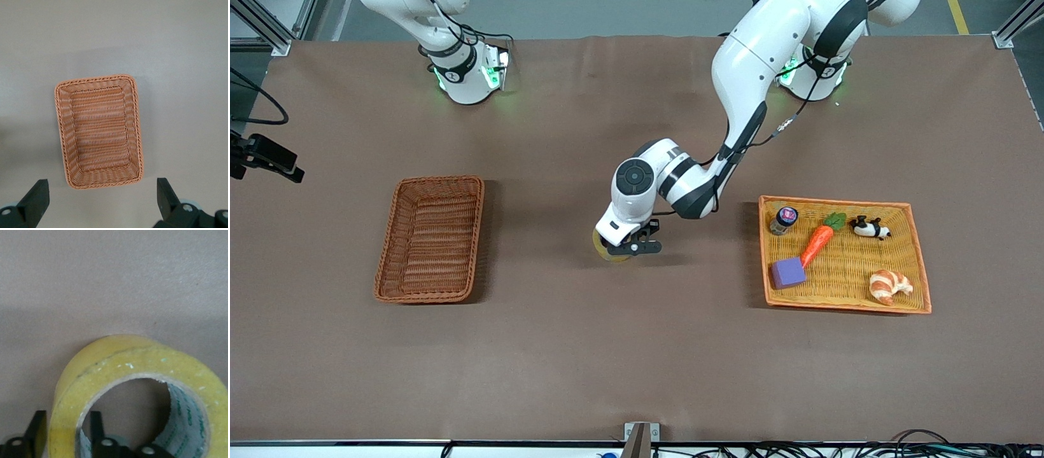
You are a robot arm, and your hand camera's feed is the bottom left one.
**Which direction and how far sideways to align the fingertips with the tape at column 141, row 367? Answer in m. Reply in plain English.**
That's 0.042 m to the right.

**Give the depth of the tape at column 141, row 367 relative to the camera. Answer in m. Reply in plain English.**
0.126 m or so.

**How far is the tape at column 141, row 367 displaced vertically from the end effector's aim, in the end effector frame? Answer in m. Reply in plain English.**
About 0.053 m up.

